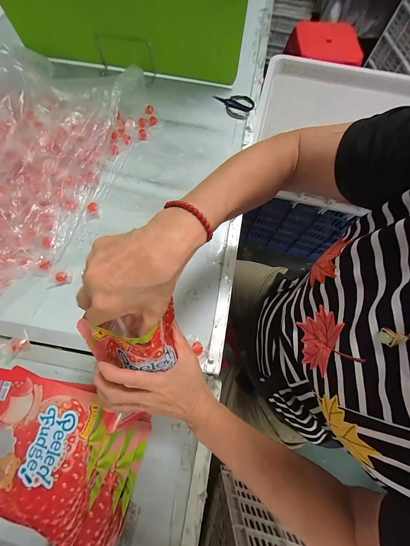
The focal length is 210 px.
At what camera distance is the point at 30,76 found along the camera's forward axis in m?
0.47

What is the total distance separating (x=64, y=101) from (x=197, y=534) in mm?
887

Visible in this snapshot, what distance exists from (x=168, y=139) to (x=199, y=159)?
0.10m

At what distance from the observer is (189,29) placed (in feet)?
1.86

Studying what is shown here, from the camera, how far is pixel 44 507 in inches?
11.37

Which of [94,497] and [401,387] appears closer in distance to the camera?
[401,387]

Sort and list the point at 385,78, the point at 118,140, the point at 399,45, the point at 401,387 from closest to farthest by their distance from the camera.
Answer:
the point at 401,387 < the point at 118,140 < the point at 385,78 < the point at 399,45

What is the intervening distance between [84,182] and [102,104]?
0.656ft

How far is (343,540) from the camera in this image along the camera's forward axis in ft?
0.69

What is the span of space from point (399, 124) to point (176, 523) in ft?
1.83

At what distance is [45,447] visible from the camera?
31.1 centimetres

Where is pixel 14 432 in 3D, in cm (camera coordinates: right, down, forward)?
(-29.2, 24.4, 32.6)

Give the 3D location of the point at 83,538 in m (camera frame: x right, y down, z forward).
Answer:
(-0.161, 0.353, 0.283)

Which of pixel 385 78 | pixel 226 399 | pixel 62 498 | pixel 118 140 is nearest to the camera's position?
pixel 62 498

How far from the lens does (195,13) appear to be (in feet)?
1.64

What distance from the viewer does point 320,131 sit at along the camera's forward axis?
234mm

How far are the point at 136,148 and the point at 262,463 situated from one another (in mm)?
666

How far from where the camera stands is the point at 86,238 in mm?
452

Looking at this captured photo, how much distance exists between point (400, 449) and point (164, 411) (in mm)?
223

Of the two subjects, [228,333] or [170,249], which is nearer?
[170,249]

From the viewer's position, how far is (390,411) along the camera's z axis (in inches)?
6.95

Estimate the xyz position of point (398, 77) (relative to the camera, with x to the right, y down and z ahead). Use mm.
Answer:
(819, -827, 902)

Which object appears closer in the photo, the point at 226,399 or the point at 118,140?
the point at 226,399
